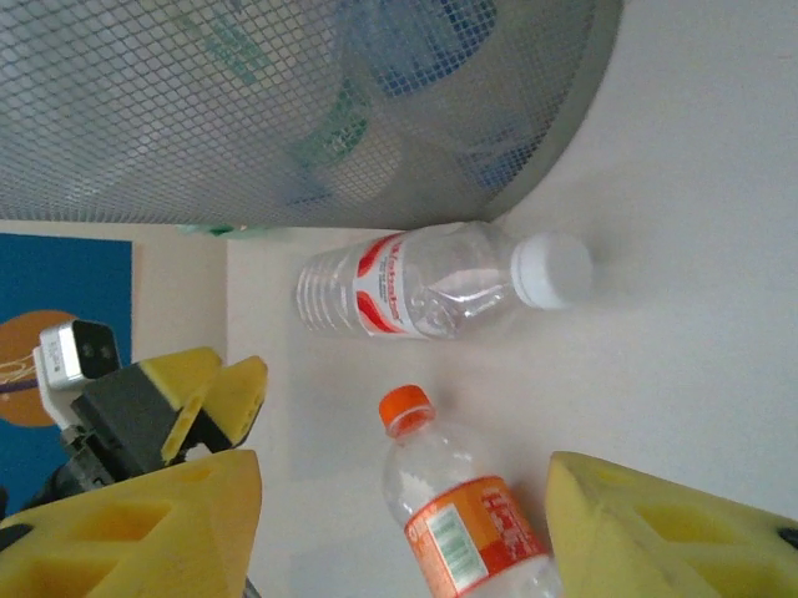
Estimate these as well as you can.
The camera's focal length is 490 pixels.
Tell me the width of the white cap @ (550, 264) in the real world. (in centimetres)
~3.3 cm

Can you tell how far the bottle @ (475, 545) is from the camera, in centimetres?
~21.2 cm

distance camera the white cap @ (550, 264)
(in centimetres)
~18.7 cm

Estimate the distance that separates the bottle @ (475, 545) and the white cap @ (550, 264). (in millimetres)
~125 mm

